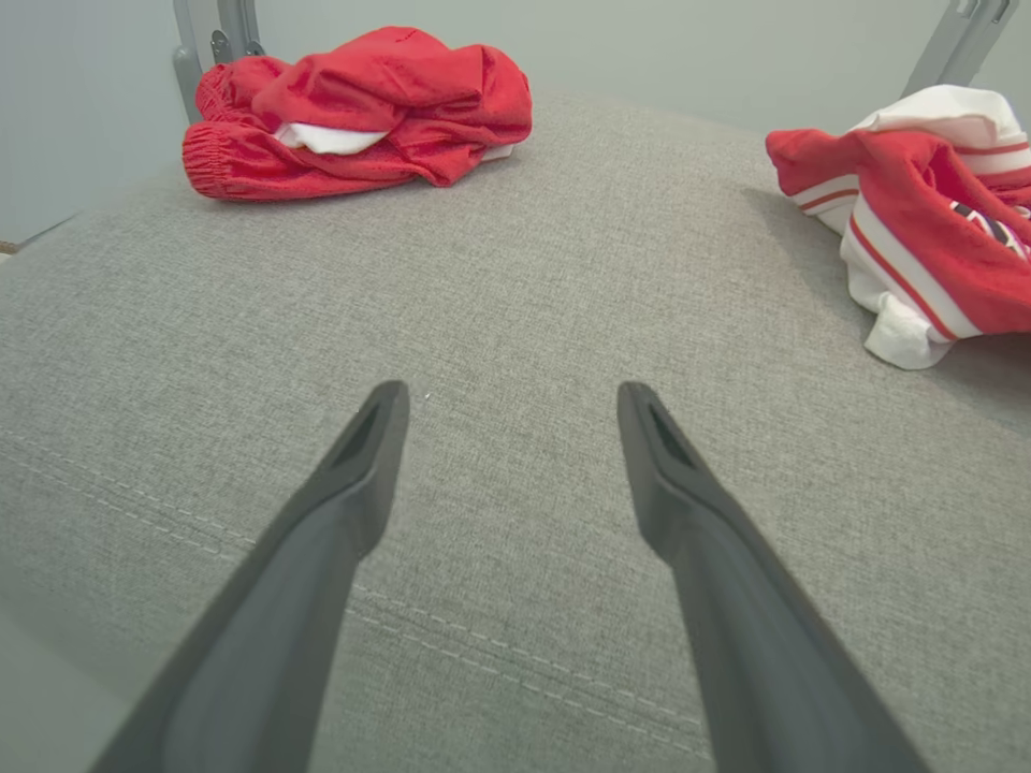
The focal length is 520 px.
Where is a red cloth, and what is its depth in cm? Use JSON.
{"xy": [403, 87], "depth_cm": 25.7}
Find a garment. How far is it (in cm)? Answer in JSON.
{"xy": [985, 248], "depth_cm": 19.5}
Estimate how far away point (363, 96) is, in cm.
25.1
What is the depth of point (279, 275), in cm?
22.9
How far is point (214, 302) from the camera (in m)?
0.217
